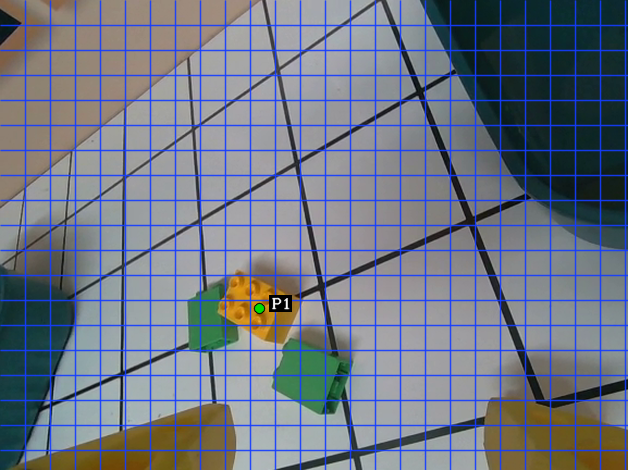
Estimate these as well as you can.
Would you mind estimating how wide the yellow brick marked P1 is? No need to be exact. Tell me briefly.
I'd estimate 3 cm.
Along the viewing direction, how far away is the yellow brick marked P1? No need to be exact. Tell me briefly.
I'd estimate 27 cm.
